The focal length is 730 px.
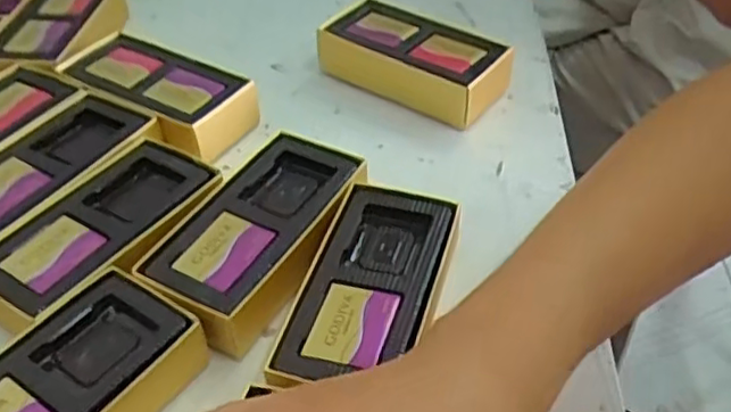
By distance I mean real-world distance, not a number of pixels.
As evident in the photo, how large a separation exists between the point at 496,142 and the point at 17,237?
26.1 centimetres

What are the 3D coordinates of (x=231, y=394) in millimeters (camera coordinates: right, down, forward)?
(-60, 84, 327)

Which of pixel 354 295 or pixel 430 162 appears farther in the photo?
pixel 430 162

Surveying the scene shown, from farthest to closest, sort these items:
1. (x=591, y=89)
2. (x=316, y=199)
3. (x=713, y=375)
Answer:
(x=713, y=375) → (x=591, y=89) → (x=316, y=199)

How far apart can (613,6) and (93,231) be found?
0.662 m

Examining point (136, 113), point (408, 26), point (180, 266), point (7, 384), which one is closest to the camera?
point (7, 384)

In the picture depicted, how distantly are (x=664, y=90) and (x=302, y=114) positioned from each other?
0.491 meters

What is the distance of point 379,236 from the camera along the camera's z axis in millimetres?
341

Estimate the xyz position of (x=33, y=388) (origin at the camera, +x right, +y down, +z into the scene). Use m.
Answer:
(-0.129, 0.071, 0.283)

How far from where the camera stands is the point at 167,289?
31.8cm

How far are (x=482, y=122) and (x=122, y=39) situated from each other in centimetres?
23.8

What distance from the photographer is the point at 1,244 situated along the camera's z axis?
1.121 ft

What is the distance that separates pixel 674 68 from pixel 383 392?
65.3 cm

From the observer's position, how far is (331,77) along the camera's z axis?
0.484m

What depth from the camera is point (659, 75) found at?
0.779 meters

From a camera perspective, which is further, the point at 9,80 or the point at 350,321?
the point at 9,80

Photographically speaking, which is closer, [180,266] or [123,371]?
[123,371]

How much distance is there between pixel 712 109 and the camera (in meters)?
0.301

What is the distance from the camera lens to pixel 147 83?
43.5cm

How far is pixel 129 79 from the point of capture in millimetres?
444

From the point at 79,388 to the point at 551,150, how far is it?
28.2 centimetres

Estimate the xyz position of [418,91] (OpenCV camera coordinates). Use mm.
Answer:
(32, -69, 444)

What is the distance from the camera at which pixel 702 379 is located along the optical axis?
1.124 metres
